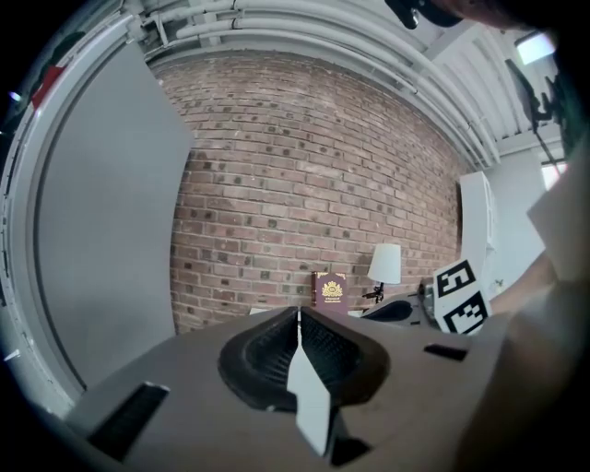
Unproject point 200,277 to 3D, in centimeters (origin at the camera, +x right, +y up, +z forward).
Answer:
(-43.7, -19.7, 55.4)

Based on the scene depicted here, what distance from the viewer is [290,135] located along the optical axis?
606 millimetres

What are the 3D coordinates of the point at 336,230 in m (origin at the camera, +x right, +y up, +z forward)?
(0.201, 0.021, 0.653)

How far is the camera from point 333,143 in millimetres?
641

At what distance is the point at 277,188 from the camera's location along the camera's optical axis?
603mm

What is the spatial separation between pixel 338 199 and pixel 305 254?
0.31 meters

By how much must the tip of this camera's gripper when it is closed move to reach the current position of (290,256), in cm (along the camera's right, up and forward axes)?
(-2.8, -4.3, 51.0)

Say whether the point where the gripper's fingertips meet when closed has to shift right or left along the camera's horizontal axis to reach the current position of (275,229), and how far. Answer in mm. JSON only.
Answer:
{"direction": "left", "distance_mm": 97}

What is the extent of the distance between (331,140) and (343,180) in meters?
0.23

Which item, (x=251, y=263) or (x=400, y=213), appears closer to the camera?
(x=251, y=263)

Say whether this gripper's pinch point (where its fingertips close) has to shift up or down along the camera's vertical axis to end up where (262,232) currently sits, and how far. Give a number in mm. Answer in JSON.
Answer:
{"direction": "up", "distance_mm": 65}

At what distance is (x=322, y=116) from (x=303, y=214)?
0.58m

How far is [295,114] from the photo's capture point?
606mm

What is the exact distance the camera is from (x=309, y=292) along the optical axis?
637 millimetres

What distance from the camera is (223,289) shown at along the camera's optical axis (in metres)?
0.57

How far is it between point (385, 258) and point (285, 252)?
0.46 meters

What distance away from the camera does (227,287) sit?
575 millimetres

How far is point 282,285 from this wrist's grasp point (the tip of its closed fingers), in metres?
0.54

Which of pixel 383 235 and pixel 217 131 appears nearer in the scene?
pixel 217 131

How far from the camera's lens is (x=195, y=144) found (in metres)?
0.53

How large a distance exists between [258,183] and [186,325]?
812 mm

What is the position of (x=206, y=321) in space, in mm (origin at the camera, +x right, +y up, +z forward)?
(-444, -428, 556)

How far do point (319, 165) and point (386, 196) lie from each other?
0.43 metres

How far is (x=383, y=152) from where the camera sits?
2.278 feet
